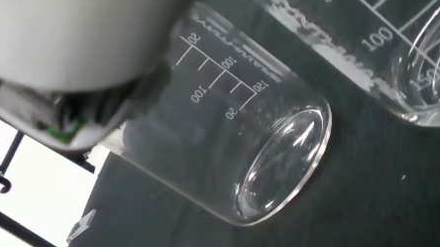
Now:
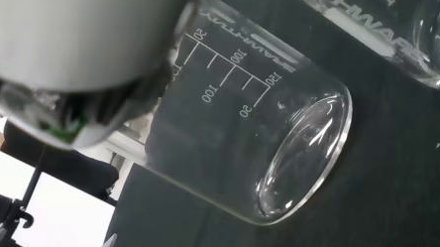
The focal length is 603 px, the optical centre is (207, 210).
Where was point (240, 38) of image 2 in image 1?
[232, 46]
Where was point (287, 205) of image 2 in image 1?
[264, 208]
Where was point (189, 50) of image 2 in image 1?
[182, 51]
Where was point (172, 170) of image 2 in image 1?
[159, 167]
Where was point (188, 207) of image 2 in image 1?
[169, 195]
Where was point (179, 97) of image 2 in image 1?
[170, 96]
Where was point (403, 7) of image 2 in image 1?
[383, 53]
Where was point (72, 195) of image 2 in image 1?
[49, 158]
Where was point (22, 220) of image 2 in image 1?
out of view
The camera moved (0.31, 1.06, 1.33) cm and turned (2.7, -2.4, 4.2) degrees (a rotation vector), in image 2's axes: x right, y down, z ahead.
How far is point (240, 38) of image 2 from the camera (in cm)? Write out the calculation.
Same point in image 1: (232, 46)
Lens distortion: small
Without the rotation = (232, 46) rotated by (-2.7, 2.4, -4.2) degrees = (246, 74)
Disparity in y = 74 - 38 = 36 px
Pixels from centre = 74 - 210 = -136 px
Depth = (focal length * move down - pixels from centre * move ahead) / disparity = (603 * 1.06 - (-136) * 1.33) / 36 = (639.18 - (-180.88)) / 36 = 820.06 / 36 = 22.8 cm
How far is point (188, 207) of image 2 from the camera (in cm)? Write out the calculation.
Same point in image 1: (169, 195)
Lens distortion: small
Without the rotation = (169, 195) rotated by (-2.7, 2.4, -4.2) degrees = (194, 225)
Disparity in y = 225 - 207 = 18 px
Pixels from centre = 225 - 210 = 15 px
Depth = (focal length * move down - pixels from centre * move ahead) / disparity = (603 * 1.06 - 15 * 1.33) / 18 = (639.18 - 19.95) / 18 = 619.23 / 18 = 34.4 cm
